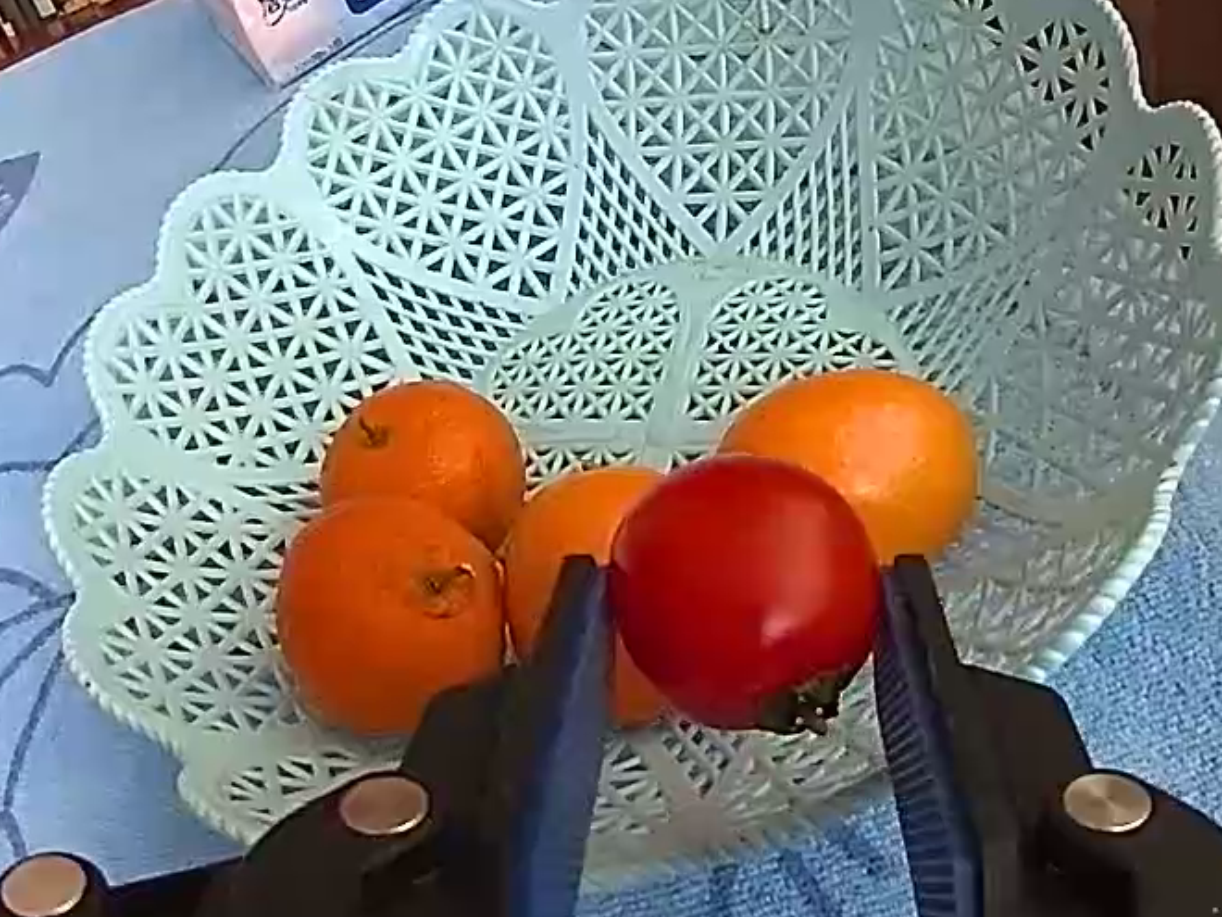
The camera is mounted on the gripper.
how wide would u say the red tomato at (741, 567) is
It measures about 28 millimetres.
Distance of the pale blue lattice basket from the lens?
About 267 millimetres.
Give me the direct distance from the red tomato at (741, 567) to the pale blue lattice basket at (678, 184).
The distance is about 167 millimetres.
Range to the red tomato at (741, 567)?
Close to 110 millimetres.
